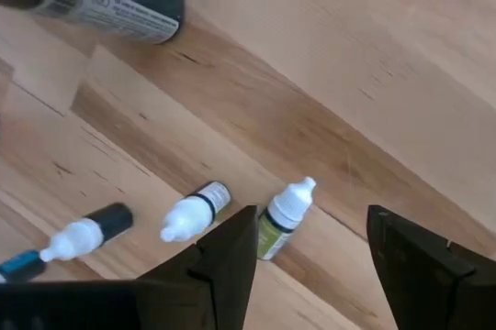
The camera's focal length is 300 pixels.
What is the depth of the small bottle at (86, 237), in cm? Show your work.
True size ≈ 1.7 cm
Endpoints: (78, 221), (93, 250)
Size in the image = √((93 − 78)² + (250 − 221)²) = 33 px
Depth = focal length × true size ÷ size in the image = 300 × 1.7 ÷ 33 = 15.5 cm
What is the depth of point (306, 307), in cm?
17.3
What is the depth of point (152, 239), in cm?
18.2
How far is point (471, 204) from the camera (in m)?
0.142
